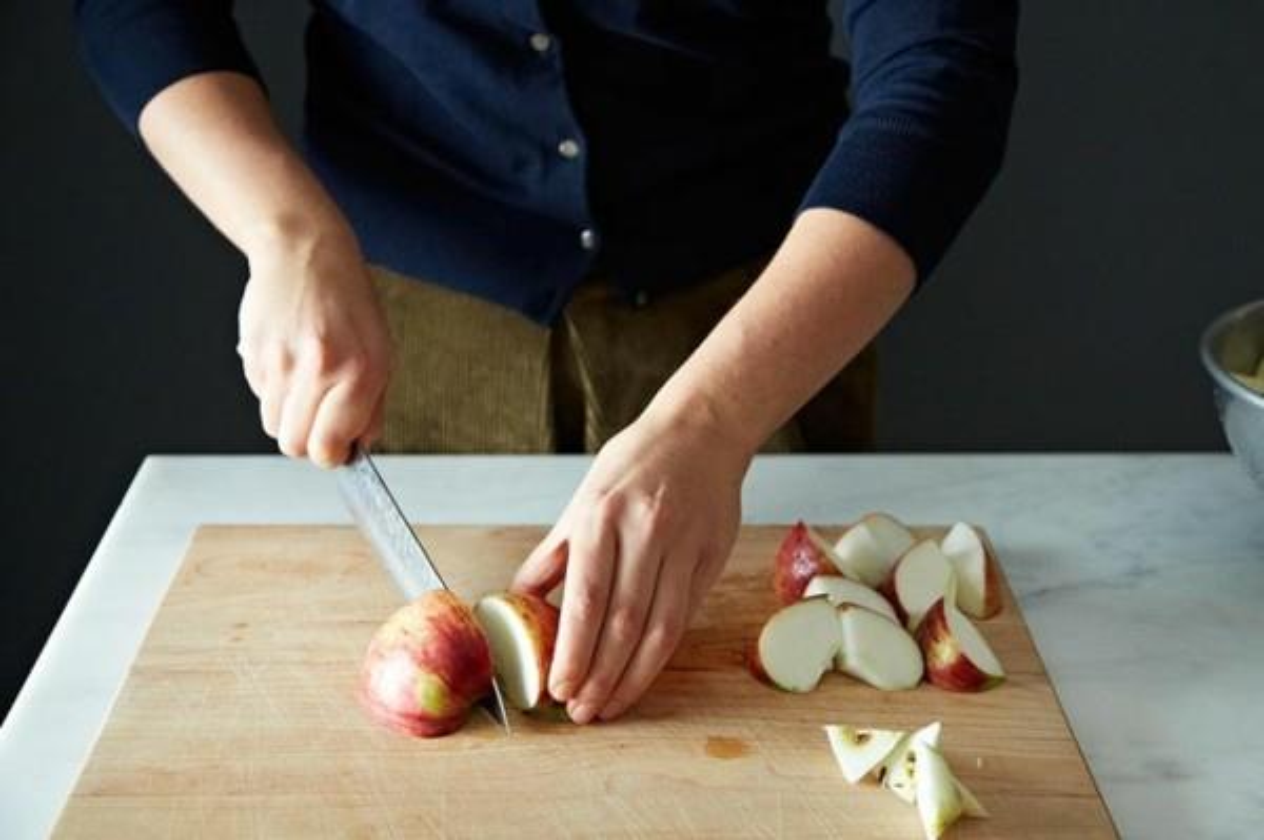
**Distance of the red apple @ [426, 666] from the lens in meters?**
about 1.57 m

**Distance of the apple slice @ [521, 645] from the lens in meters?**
about 1.60 m

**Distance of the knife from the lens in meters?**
about 1.69 m

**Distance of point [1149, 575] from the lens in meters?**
about 1.76 m

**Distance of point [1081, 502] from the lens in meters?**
about 1.85 m

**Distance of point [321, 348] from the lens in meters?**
about 1.68 m

